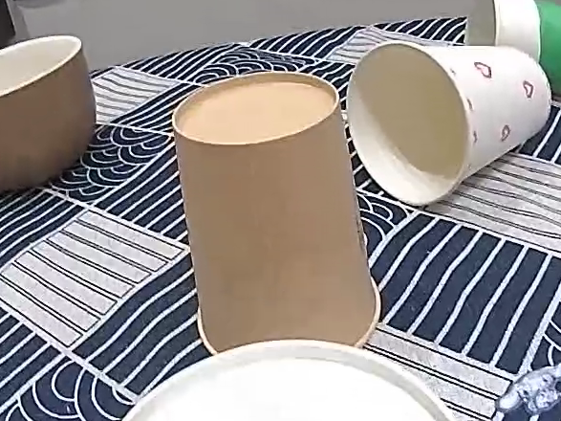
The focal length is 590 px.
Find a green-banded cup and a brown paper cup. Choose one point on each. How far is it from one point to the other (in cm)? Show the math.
Green-banded cup: at (548, 38), depth: about 31.0 cm
Brown paper cup: at (271, 213), depth: about 16.9 cm
Offset across the image: about 20.4 cm
Depth offset = 31.0 - 16.9 = 14.1 cm
Straight-line distance = sqrt(offset across the image^2 + depth offset^2) = sqrt(20.4^2 + 14.1^2) = 24.8 cm
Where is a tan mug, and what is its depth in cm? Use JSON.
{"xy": [8, 119], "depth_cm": 28.0}
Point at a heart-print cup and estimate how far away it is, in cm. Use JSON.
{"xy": [444, 119], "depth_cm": 24.3}
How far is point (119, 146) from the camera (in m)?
0.348
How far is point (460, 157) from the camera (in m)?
0.241
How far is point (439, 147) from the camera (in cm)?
25.5
